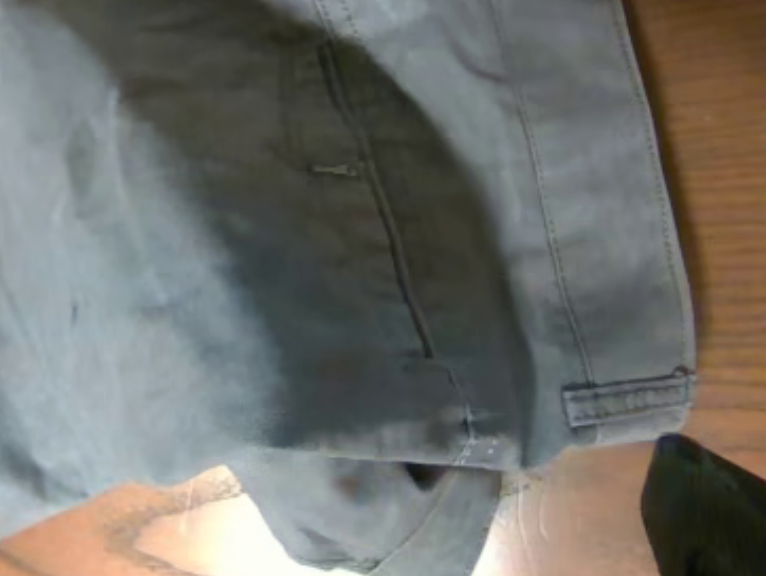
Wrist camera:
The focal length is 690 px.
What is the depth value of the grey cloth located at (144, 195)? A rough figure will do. Maybe 18 cm.
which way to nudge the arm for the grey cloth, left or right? Hmm, left.
